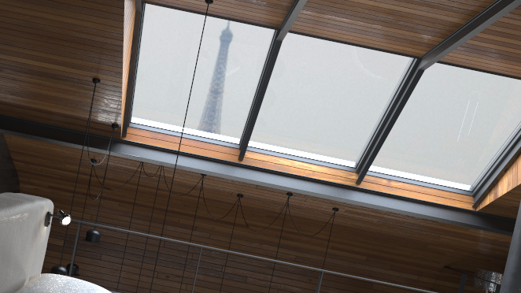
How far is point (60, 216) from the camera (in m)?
3.744
